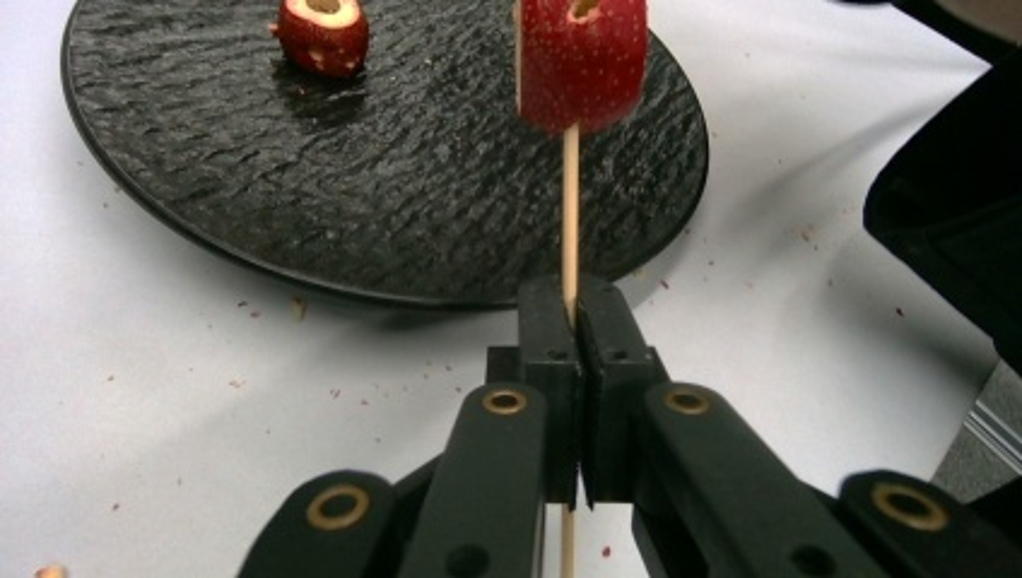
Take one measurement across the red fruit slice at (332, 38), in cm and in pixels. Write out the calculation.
Actual size ~ 2.8 cm
Edge pixels: (280, 38), (367, 38)
Size in the image = 367 - 280 = 87 px
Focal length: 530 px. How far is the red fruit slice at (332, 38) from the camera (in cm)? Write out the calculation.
Distance from the camera = focal length * actual size / size in the image = 530 * 2.8 / 87 = 17.1 cm
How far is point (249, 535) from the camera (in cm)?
11.0
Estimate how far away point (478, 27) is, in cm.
22.0
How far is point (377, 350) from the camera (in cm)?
14.0
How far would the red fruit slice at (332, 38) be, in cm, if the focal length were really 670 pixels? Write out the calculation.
Distance from the camera = focal length * actual size / size in the image = 670 * 2.8 / 87 = 21.6 cm
